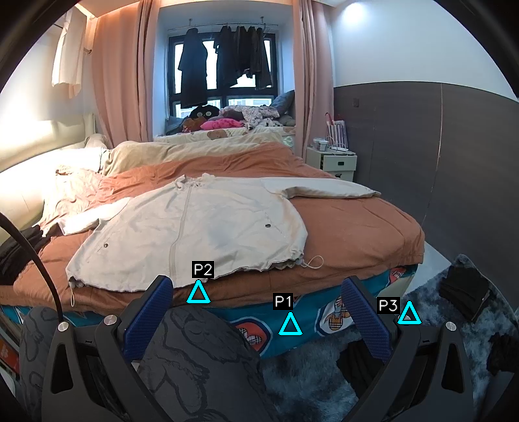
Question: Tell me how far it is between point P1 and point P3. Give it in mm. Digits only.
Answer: 634

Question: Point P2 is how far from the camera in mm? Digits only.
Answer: 363

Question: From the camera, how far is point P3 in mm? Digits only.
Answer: 657

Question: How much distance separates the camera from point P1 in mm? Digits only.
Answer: 467

